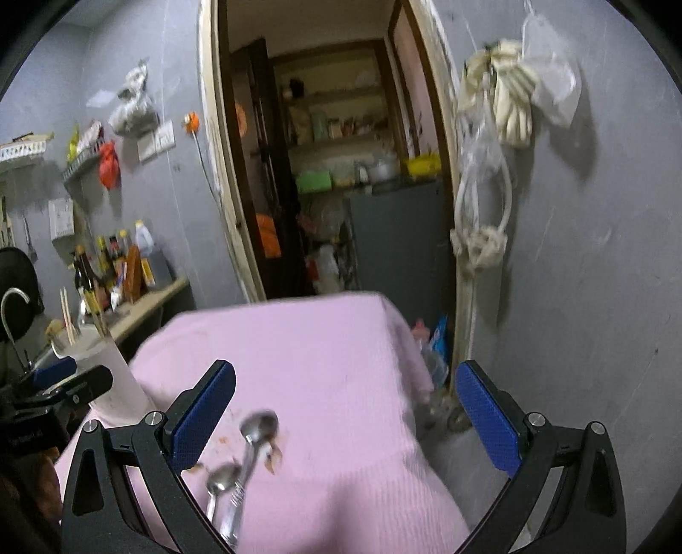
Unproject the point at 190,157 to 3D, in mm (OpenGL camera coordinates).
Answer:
(-482, 413, -649)

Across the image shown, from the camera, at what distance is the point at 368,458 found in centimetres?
19.6

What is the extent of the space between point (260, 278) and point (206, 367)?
561mm

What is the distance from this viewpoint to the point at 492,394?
7.9 centimetres

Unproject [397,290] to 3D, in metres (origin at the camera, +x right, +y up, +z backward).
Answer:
(0.254, -0.011, -1.211)

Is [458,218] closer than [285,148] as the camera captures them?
Yes

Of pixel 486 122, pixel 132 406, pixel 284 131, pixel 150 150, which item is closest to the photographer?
pixel 132 406

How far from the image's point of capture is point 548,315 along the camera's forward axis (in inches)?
20.06

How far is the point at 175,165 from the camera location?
0.656 metres

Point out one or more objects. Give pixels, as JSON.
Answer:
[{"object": "holder", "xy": [125, 389]}]

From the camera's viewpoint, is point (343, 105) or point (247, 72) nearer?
point (247, 72)

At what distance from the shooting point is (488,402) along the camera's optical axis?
0.252 feet

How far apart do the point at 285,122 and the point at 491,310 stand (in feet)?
6.055

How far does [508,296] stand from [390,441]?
72.1cm

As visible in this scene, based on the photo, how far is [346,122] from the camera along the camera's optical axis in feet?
5.658

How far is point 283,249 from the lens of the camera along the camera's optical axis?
1.565 metres

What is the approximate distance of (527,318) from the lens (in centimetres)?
61.9

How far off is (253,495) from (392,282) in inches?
43.02
